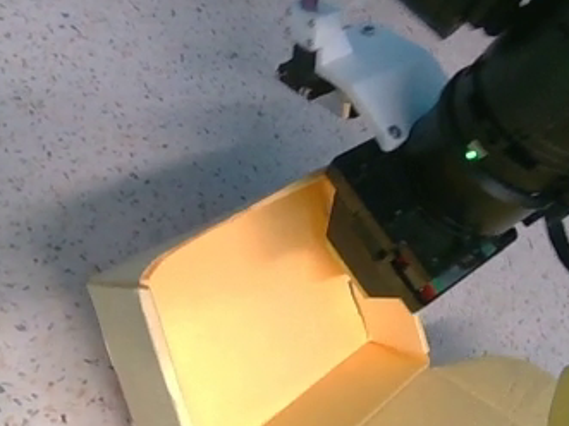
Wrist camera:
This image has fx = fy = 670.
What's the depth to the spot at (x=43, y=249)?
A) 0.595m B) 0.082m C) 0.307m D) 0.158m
C
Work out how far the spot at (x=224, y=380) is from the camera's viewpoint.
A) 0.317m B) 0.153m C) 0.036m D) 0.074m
A
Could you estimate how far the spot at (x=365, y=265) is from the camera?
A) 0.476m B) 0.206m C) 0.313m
C
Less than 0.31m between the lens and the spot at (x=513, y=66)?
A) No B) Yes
B
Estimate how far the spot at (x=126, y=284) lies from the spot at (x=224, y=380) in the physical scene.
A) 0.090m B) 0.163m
A
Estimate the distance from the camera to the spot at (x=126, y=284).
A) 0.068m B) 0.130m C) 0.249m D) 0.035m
C
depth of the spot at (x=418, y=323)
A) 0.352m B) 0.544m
A
